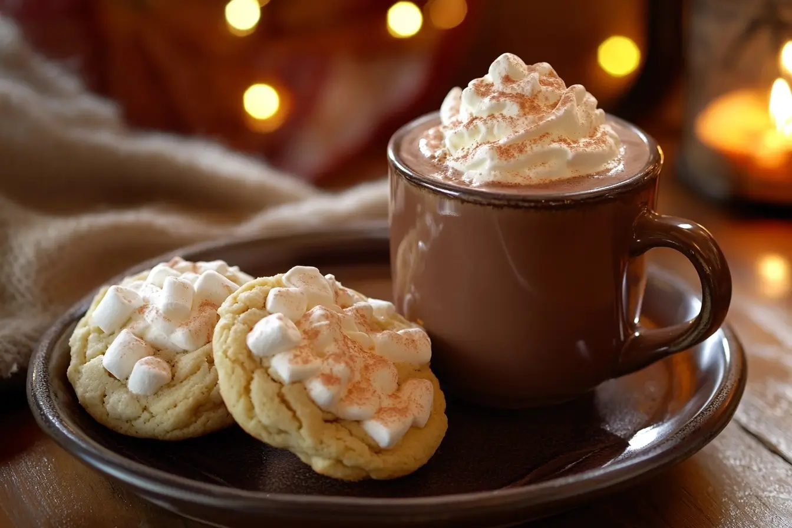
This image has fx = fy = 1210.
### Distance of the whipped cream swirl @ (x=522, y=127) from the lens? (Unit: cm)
39 cm

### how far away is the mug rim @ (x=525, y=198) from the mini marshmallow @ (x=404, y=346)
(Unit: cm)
6 cm

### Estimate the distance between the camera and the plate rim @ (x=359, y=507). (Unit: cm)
33 cm

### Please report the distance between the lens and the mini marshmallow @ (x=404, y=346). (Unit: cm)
38 cm

